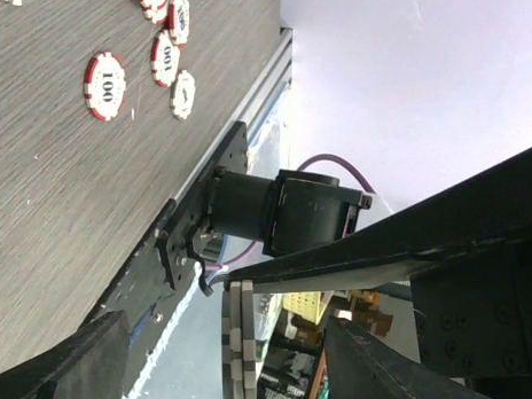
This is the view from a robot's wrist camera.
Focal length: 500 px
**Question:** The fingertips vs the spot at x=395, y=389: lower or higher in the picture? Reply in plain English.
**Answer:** The fingertips are higher in the picture.

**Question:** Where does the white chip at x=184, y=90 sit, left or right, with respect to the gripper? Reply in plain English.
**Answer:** Left, I think.

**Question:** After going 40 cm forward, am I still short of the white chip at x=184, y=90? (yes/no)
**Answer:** no

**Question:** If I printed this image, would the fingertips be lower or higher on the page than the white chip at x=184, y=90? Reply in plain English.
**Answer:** The fingertips are lower in the image.

